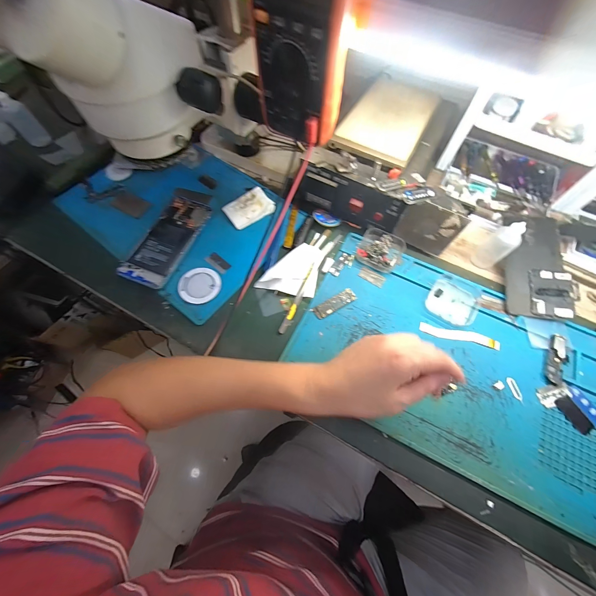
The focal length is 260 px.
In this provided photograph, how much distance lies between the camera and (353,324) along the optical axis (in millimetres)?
354

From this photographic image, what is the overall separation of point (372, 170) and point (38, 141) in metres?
0.599

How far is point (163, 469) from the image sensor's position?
100.5cm

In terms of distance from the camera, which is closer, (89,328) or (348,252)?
(348,252)

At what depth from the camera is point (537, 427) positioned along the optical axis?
303 millimetres

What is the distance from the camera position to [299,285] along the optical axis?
37.0cm

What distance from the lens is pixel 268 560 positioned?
320 mm

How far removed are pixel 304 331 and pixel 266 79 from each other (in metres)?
0.286

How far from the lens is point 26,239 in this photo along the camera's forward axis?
1.390 feet

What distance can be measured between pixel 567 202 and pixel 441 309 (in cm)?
30.1

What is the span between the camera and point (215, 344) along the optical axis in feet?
1.095

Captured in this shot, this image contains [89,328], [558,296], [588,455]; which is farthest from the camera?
[89,328]

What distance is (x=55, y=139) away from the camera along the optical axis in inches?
19.06

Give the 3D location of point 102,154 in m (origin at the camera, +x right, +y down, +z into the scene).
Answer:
(-0.351, -0.257, 0.465)

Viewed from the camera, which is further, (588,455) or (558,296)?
(558,296)

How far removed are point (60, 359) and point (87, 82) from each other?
44.66 inches

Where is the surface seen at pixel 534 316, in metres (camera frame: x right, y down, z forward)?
(0.325, 0.025, 0.356)

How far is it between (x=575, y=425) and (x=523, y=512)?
12.2 centimetres

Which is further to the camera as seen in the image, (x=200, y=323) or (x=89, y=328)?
(x=89, y=328)

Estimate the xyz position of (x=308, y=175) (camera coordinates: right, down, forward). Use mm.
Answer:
(15, -178, 376)

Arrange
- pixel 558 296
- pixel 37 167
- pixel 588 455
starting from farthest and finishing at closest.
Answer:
pixel 37 167 > pixel 558 296 > pixel 588 455

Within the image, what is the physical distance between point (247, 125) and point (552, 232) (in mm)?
482

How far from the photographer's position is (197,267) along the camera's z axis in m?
0.379
